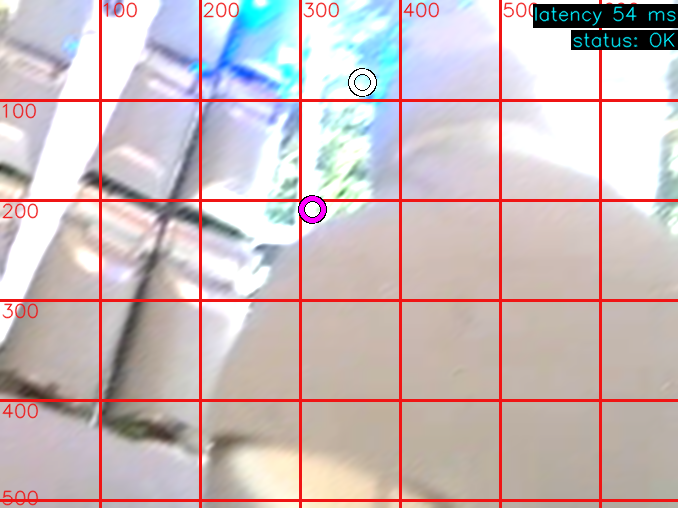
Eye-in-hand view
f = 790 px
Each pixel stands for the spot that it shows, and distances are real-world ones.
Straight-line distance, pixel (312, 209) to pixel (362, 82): 9.0 centimeters.
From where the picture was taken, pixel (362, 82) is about 58.3 centimeters away.
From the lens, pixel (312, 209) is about 58.2 centimeters away.
